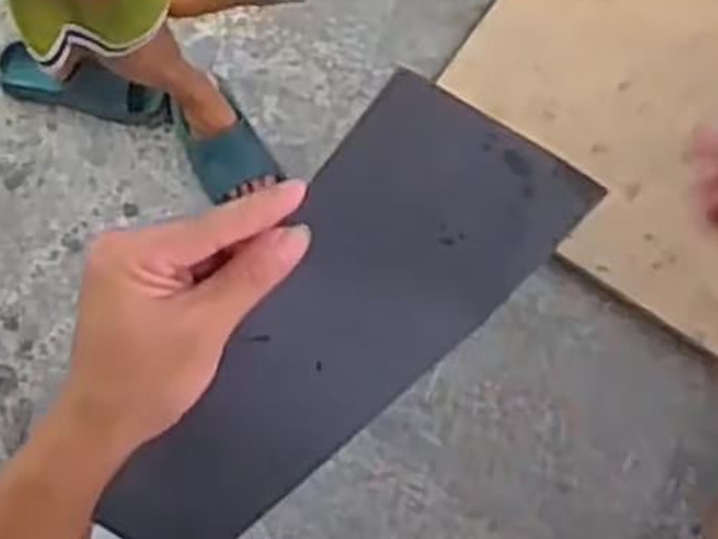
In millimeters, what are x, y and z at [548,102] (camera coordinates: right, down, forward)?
(296, -262, 1651)

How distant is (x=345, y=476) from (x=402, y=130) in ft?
3.731

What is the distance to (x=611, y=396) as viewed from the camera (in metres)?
1.552

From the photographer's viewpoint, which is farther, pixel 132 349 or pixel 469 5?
pixel 469 5

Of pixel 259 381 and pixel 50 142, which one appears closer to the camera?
pixel 259 381

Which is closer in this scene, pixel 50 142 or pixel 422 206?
pixel 422 206

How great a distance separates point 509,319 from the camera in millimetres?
1571

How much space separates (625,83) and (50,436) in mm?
1364

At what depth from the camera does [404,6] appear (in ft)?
5.617

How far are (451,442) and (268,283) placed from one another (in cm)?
111.1

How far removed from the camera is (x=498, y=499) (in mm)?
1525

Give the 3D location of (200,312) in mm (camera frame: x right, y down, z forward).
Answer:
(-67, 18, 448)

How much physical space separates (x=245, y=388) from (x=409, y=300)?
0.089 metres

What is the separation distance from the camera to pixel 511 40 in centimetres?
169.4

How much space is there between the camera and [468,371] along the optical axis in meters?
1.563

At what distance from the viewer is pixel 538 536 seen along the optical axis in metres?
1.514

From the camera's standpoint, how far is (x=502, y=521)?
1.518 m

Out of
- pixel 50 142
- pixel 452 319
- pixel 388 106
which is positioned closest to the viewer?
pixel 388 106

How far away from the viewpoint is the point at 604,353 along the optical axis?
1.567 meters

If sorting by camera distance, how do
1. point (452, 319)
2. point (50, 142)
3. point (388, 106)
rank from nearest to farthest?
point (388, 106) < point (452, 319) < point (50, 142)

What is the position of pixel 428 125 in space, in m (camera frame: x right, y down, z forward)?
(0.029, -0.060, 0.438)

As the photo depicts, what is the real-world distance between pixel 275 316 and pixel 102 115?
1175 millimetres

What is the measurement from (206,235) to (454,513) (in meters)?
1.148
